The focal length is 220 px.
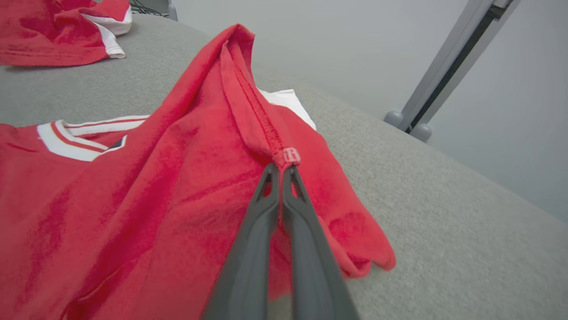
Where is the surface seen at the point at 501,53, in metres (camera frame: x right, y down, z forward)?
(0.374, -0.177, 0.353)

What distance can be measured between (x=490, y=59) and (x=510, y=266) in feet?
1.252

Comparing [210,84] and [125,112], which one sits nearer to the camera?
[210,84]

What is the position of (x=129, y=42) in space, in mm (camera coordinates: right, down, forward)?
(-236, -176, 325)

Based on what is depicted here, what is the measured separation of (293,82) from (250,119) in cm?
21.0

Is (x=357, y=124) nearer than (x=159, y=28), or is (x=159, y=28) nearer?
(x=357, y=124)

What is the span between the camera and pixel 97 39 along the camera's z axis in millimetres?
289

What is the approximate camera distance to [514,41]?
0.334 metres

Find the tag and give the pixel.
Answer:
[291,155]

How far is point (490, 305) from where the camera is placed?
0.134m

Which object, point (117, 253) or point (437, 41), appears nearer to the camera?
point (117, 253)

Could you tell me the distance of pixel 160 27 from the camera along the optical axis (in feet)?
1.301

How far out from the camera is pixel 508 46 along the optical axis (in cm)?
34.2

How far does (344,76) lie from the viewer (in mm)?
551

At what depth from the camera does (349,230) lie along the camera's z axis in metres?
0.131

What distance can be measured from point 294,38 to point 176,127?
1.800 feet

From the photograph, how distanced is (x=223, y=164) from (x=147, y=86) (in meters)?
0.193

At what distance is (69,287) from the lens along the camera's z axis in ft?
0.315
